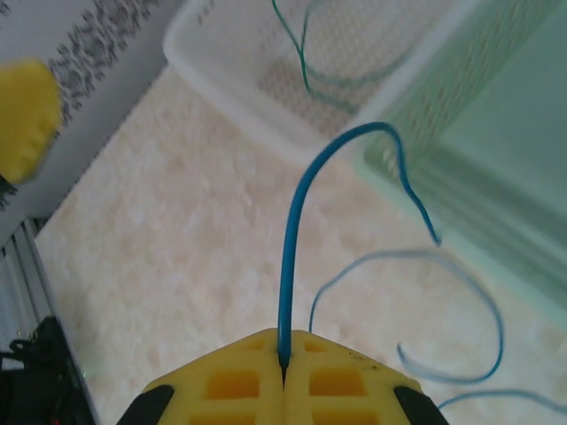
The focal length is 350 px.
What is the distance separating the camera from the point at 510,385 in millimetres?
230

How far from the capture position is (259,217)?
0.366 m

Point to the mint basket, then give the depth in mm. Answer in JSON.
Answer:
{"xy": [496, 133], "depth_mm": 277}

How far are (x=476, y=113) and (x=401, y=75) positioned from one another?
114mm

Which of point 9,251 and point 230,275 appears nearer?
point 230,275

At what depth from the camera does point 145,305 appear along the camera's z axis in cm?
40.5

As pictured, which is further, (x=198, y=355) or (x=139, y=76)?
(x=139, y=76)

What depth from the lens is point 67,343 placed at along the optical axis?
0.450m

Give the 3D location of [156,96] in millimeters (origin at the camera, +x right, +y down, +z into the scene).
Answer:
(-191, -179, 519)

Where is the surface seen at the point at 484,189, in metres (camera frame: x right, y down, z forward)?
(0.157, -0.021, 0.270)

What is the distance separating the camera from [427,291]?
0.886ft

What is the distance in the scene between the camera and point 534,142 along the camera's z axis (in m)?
0.263

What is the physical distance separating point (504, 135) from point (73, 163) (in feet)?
2.043

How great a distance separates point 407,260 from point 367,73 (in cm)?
19.2

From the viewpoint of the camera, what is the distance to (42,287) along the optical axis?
513 millimetres

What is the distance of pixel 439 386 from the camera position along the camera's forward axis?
0.248 meters

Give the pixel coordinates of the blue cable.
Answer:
(289, 239)

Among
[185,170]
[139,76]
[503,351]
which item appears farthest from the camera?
[139,76]

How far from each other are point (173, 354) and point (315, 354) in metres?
0.336
